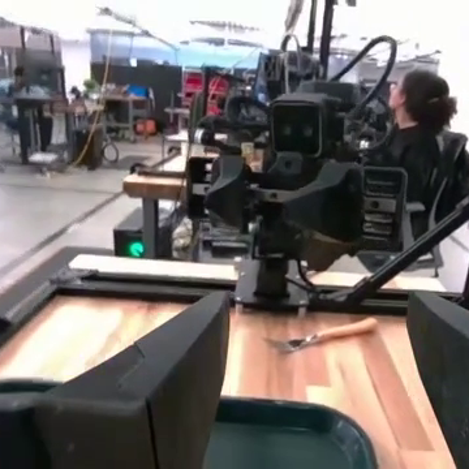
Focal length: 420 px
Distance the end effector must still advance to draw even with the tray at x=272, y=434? 25.8 centimetres
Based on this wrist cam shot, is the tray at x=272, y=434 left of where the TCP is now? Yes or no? Yes
